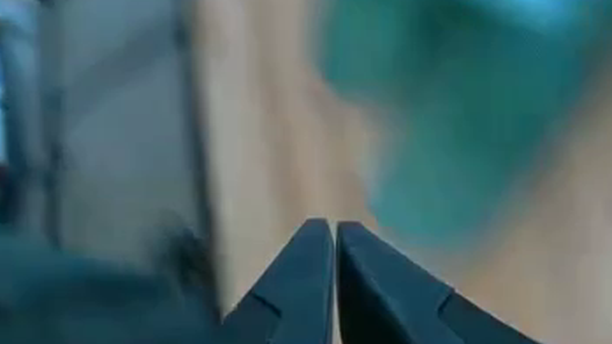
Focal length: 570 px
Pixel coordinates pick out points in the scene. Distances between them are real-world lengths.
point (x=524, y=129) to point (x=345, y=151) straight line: 133 mm
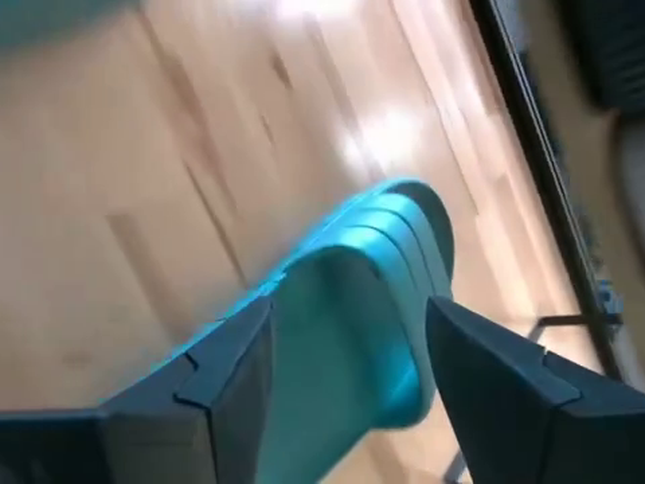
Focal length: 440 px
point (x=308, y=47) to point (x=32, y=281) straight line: 200 mm
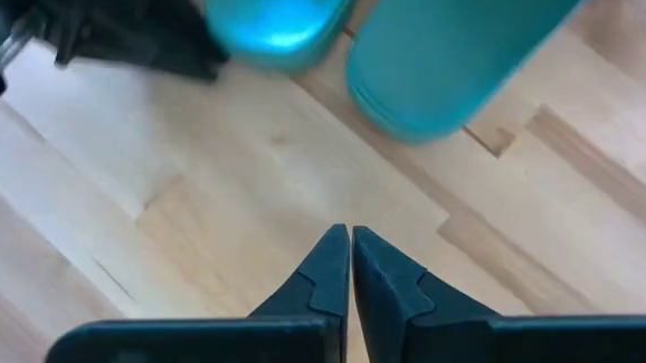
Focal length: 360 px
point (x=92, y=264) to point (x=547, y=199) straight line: 280 mm
